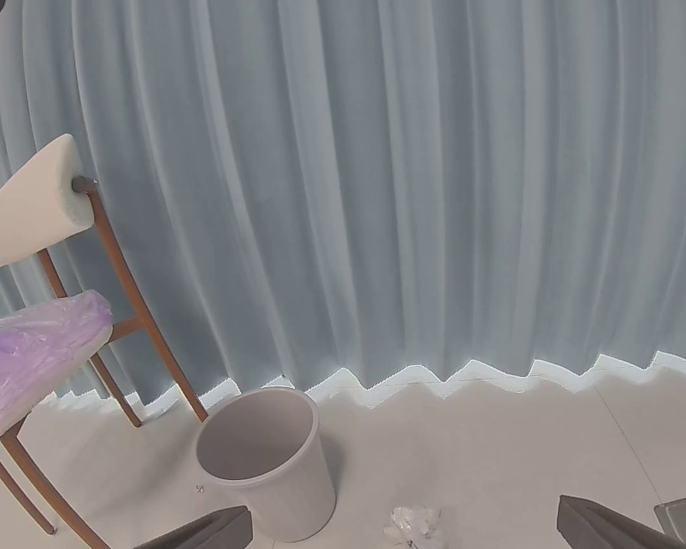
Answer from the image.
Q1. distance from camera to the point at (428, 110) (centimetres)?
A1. 62.7

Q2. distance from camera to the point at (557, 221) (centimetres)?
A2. 67.1

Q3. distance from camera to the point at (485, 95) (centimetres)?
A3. 63.7

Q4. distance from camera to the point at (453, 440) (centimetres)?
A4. 69.0

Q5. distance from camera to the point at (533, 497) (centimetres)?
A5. 49.6

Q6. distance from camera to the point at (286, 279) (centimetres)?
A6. 84.0

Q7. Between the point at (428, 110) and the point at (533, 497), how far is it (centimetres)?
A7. 79.3

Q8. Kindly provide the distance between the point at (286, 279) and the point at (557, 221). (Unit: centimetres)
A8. 65.0

